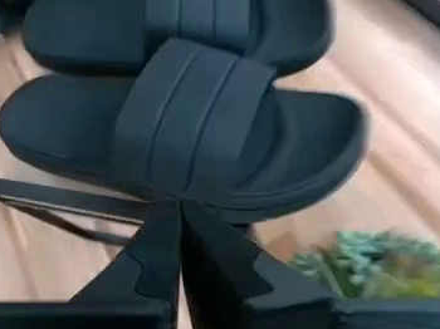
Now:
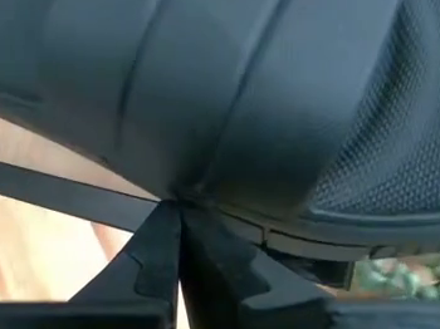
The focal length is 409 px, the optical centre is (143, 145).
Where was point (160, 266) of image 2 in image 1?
on the gripper
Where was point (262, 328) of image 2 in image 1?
on the gripper
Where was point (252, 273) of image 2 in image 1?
on the gripper
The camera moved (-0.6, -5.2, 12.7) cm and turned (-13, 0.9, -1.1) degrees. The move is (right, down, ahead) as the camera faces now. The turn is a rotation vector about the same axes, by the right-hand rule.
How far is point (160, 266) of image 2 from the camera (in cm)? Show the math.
Match in image 1: it moves with the camera, so can't triangulate
Depth ≈ 6.8 cm
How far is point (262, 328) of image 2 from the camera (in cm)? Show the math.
Match in image 1: it moves with the camera, so can't triangulate
Depth ≈ 5.1 cm
